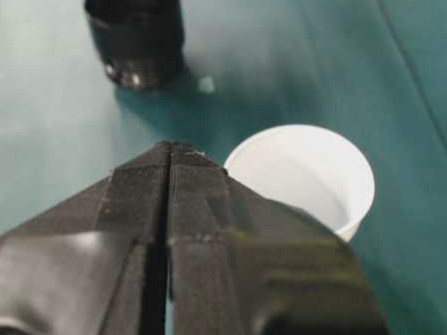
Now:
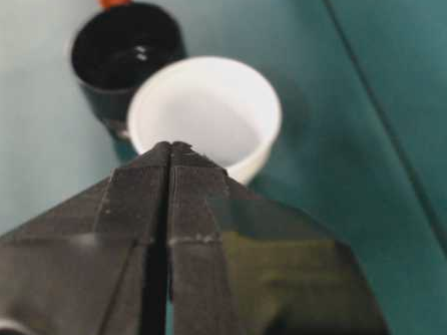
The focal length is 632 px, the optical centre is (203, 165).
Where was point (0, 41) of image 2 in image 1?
[92, 93]
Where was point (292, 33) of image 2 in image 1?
[381, 113]
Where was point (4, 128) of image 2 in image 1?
[88, 177]
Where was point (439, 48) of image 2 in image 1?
out of view
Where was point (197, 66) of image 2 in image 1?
[292, 134]
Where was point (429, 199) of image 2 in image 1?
out of view
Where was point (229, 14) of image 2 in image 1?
[319, 88]
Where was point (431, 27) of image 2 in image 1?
out of view
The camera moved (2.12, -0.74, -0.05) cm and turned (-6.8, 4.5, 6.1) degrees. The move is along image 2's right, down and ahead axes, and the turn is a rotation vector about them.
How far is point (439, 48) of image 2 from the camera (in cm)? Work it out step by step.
Match in image 1: out of view, so can't triangulate
Estimated depth ≈ 42.4 cm
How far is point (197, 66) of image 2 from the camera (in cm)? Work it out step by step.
Match in image 1: (292, 134)
Lens distortion: small
Without the rotation = (292, 134) rotated by (6.8, -4.5, -6.1) degrees = (235, 52)
Shift in x = 235 − 197 = 38 px
Pixels from centre = 235 − 203 = 32 px
Depth = (focal length × move right − pixels from centre × move ahead) ÷ shift = (632 × 2.12 − 32 × (-0.05)) ÷ 38 = (1339.84 − (-1.6)) ÷ 38 = 1341.44 ÷ 38 = 35.3 cm
